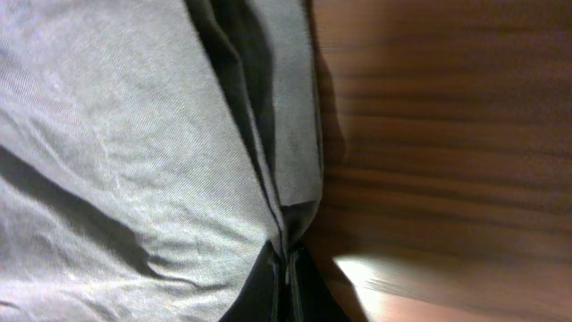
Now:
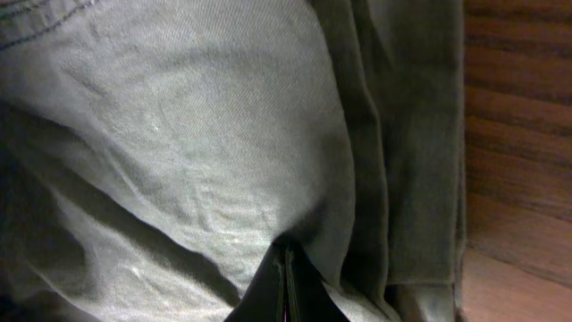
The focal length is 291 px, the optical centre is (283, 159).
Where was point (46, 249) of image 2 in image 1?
out of view
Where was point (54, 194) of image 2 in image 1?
out of view
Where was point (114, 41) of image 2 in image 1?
out of view
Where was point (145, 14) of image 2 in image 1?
out of view
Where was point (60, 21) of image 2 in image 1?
out of view
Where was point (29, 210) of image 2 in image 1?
out of view
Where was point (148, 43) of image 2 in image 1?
out of view
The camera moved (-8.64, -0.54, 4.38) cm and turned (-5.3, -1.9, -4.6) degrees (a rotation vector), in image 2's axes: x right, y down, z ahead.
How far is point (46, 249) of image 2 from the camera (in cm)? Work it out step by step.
Match in image 1: out of view, so can't triangulate
Depth by eye: about 15.9 cm
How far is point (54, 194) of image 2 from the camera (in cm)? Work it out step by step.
Match in image 1: out of view, so can't triangulate
Depth by eye: about 14.1 cm
